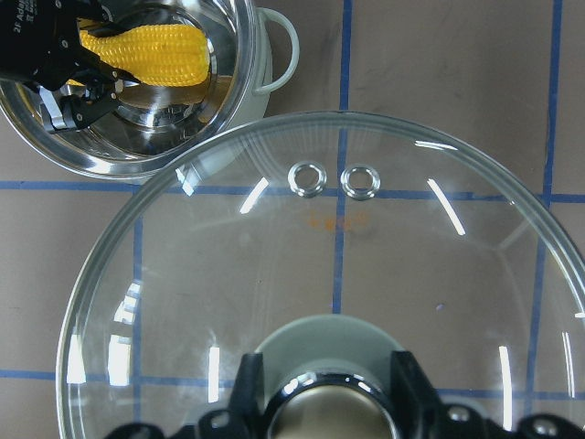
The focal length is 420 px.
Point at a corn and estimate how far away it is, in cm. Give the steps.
Pixel: (167, 55)
Endpoints: (144, 26), (144, 82)
Size in pixels = 82 - 26 = 56 px
True size ≈ 4.7 cm
Distance = focal length * true size / size in pixels = 420 * 4.7 / 56 = 35.2 cm
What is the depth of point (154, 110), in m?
0.451
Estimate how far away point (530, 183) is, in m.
0.483
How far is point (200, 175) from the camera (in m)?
0.220
